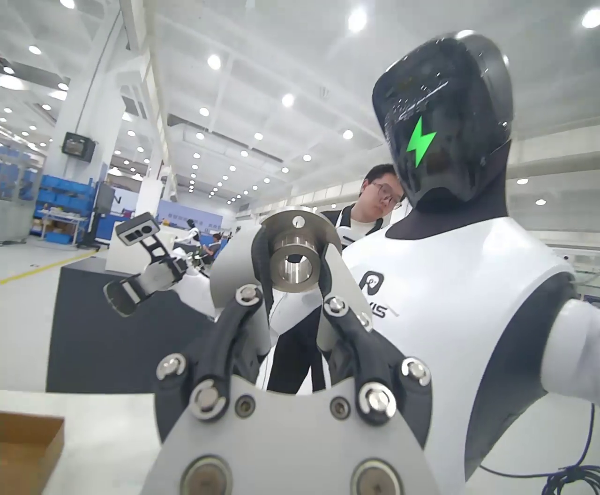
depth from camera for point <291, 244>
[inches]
4.8
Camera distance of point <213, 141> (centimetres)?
687.1
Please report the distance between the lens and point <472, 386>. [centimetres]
18.9
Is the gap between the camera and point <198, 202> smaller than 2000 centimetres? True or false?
true
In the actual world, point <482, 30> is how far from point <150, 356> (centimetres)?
517.9
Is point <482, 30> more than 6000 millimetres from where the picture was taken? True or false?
false
